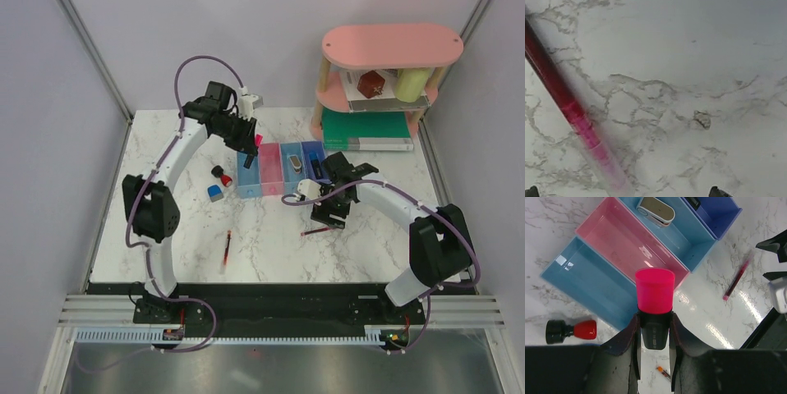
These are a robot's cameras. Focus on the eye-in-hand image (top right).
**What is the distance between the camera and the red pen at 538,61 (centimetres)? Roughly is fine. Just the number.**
17

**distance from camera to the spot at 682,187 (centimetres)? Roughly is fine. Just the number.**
22

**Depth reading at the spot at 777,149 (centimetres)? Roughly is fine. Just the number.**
21

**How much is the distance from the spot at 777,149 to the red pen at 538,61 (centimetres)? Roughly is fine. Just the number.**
14

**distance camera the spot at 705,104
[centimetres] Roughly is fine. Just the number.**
19

